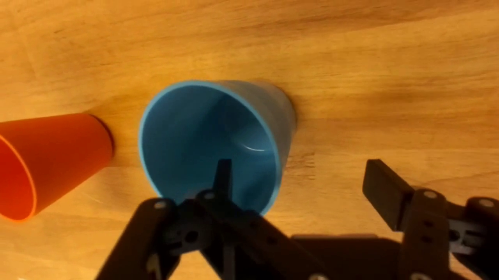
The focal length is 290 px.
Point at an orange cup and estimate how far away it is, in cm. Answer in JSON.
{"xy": [56, 148], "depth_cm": 21.7}
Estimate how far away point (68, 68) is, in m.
0.264
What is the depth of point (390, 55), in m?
0.171
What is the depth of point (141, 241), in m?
0.089
